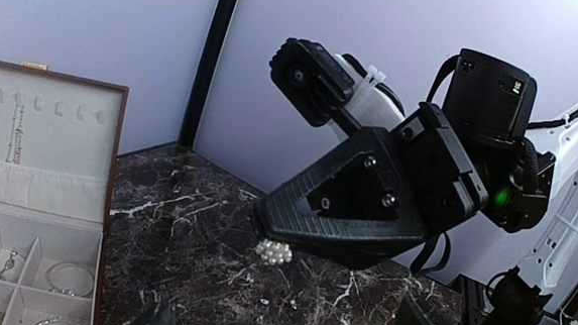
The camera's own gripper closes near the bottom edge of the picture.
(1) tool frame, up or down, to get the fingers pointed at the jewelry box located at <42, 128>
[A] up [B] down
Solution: [B] down
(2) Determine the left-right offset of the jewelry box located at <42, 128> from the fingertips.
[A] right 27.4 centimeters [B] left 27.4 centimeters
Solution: [B] left 27.4 centimeters
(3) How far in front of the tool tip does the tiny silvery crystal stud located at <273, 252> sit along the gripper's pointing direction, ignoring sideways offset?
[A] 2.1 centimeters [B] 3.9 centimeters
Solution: [B] 3.9 centimeters
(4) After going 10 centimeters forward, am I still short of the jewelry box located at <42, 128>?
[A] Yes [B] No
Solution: [A] Yes
